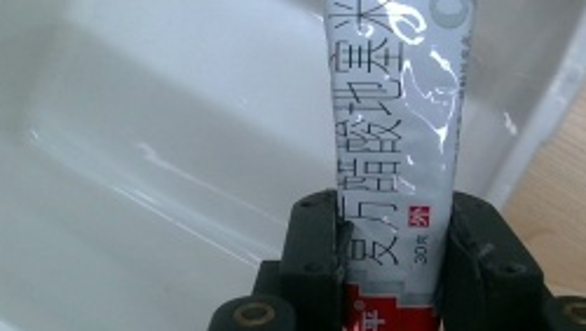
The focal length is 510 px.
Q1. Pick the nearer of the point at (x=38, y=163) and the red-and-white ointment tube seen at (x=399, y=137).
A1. the red-and-white ointment tube seen at (x=399, y=137)

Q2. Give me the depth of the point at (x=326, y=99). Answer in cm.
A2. around 25.9 centimetres

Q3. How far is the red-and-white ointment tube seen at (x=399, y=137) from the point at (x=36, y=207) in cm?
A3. around 25.0 centimetres

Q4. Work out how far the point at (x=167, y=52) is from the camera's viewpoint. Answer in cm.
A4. around 27.9 centimetres

